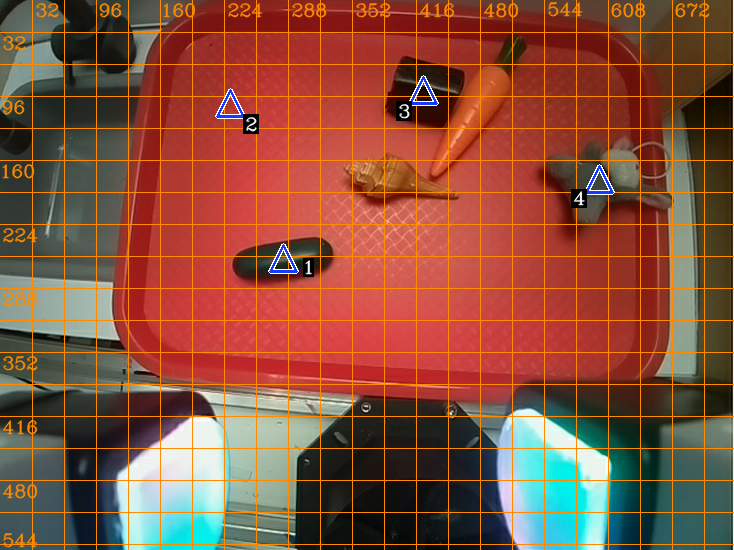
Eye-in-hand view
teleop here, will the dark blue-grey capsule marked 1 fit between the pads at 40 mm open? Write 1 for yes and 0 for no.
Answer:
1
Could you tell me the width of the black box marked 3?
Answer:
47 mm
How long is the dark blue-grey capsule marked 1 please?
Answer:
76 mm
